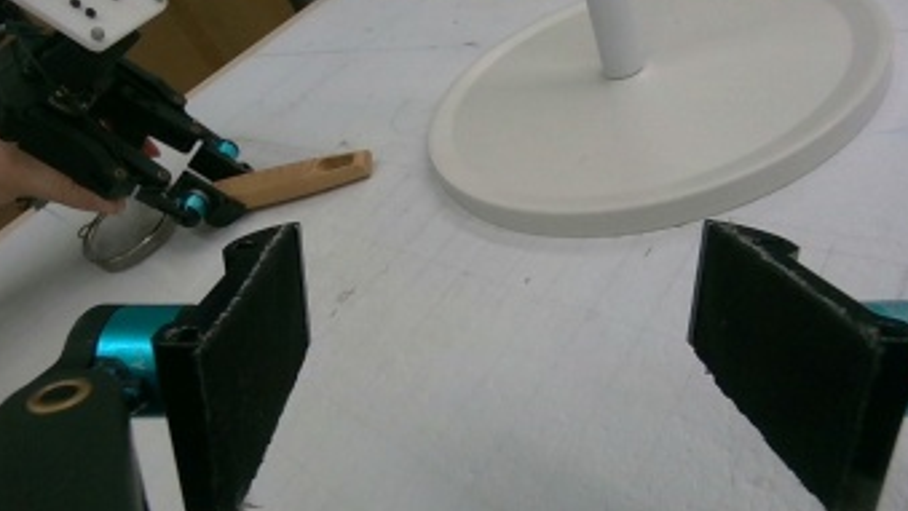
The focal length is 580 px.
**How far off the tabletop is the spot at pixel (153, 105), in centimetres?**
~7.3 centimetres

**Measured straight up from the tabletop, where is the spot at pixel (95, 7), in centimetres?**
~13.2 centimetres

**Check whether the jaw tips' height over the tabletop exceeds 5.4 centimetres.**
yes

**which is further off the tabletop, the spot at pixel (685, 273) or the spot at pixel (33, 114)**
the spot at pixel (33, 114)

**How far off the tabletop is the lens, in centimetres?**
~15.4 centimetres

